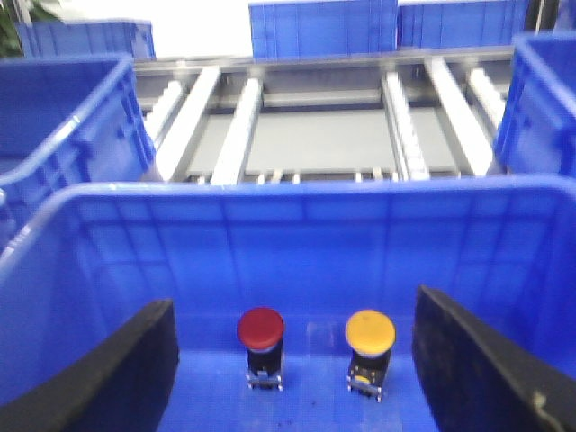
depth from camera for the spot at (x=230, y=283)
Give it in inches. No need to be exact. 17 inches
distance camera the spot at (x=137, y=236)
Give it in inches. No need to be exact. 16 inches
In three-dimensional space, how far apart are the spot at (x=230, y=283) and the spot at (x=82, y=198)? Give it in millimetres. 155 millimetres
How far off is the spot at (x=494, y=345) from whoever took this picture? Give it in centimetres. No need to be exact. 8 centimetres
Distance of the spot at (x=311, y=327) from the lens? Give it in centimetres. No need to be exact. 45 centimetres
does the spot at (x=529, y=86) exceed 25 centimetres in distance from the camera Yes
